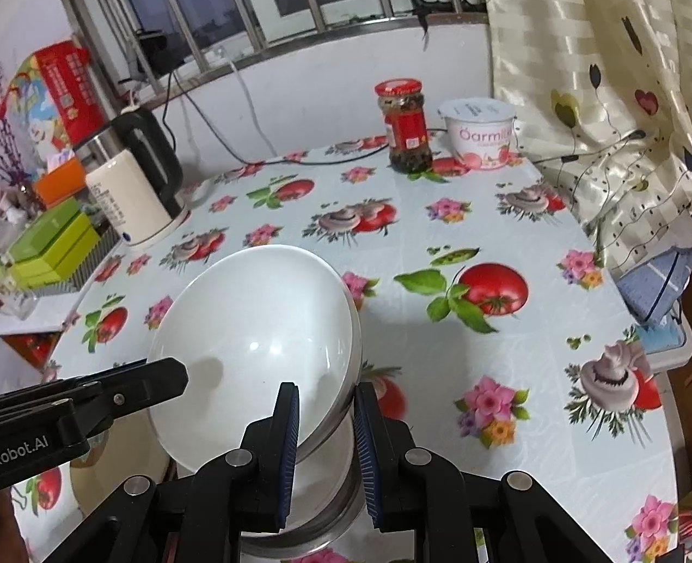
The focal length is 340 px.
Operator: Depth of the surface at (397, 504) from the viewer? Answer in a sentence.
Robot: As far as I can tell, the surface at (397, 504) is 6 cm from the camera.
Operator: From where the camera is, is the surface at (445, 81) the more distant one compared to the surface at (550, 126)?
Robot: yes
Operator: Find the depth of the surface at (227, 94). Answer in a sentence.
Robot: Measured from the camera, the surface at (227, 94) is 64 cm away.
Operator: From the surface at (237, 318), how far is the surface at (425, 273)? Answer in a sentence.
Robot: The 3D distance between the surface at (237, 318) and the surface at (425, 273) comes to 21 cm.
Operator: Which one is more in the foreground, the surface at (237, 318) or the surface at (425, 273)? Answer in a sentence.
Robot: Comparing the surface at (237, 318) with the surface at (425, 273), the nearer to the camera is the surface at (237, 318).
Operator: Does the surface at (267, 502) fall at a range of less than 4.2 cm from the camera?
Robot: no
